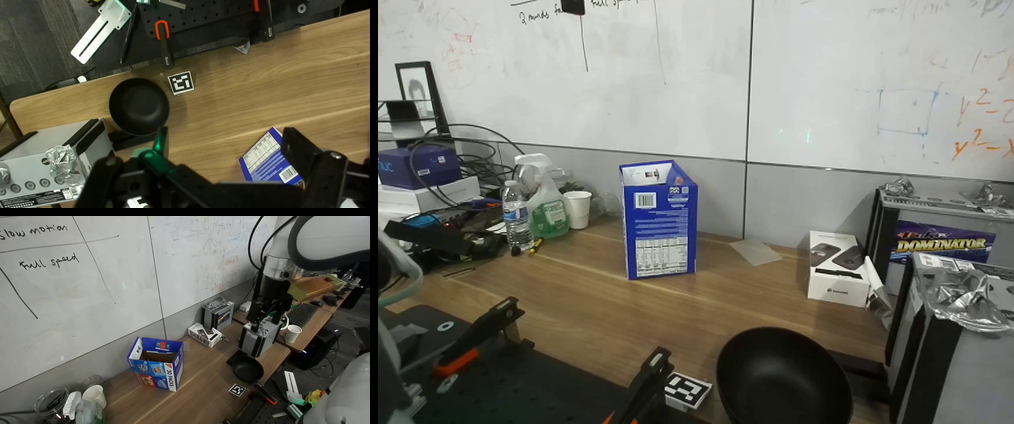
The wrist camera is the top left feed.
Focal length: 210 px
Looking at the picture, what's the actual width of the printed marker located at [181, 82]? Answer in a sentence. Side to side, the width of the printed marker located at [181, 82] is about 6.7 centimetres.
